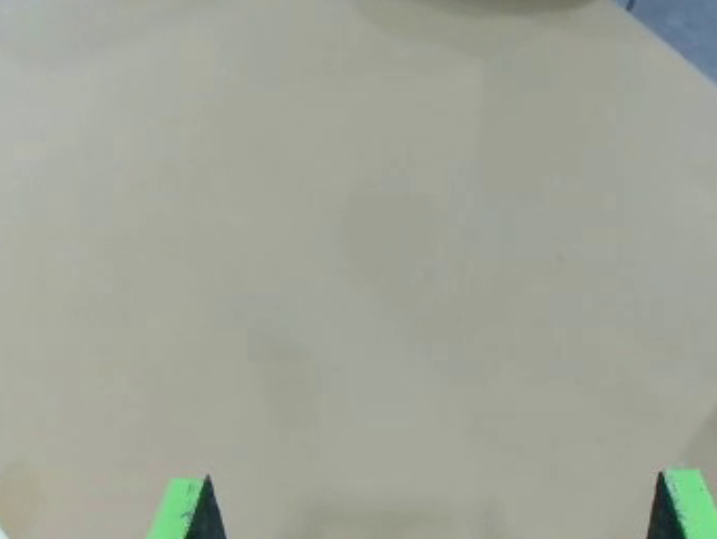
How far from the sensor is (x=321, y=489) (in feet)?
1.448

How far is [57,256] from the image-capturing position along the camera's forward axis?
0.498m

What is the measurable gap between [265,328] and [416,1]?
278 millimetres

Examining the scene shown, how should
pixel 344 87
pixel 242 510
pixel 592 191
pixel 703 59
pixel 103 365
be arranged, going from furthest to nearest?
pixel 703 59
pixel 344 87
pixel 592 191
pixel 103 365
pixel 242 510

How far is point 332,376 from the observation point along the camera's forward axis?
46.5 centimetres

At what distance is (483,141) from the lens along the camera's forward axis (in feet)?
1.705

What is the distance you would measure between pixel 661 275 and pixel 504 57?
0.198 meters

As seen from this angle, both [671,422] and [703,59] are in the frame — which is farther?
[703,59]

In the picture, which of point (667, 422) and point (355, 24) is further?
point (355, 24)

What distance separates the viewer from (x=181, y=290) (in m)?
0.487

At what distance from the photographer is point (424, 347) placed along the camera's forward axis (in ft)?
1.542

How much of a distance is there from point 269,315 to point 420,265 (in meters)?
0.102

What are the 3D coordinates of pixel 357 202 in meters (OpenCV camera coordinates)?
(-0.001, -0.044, 0.505)

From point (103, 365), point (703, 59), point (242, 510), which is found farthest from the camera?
point (703, 59)

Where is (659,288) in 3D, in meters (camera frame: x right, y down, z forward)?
(0.199, 0.012, 0.480)

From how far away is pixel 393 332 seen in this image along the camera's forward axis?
18.67 inches

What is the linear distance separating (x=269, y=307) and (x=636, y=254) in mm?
245

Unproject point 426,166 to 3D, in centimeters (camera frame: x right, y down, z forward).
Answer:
(4.6, -7.0, 51.3)

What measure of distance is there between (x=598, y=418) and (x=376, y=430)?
0.453ft

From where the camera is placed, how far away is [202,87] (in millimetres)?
541

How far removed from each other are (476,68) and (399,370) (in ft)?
0.759

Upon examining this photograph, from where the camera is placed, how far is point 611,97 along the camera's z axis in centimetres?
53.2

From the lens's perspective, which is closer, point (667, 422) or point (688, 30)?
point (667, 422)
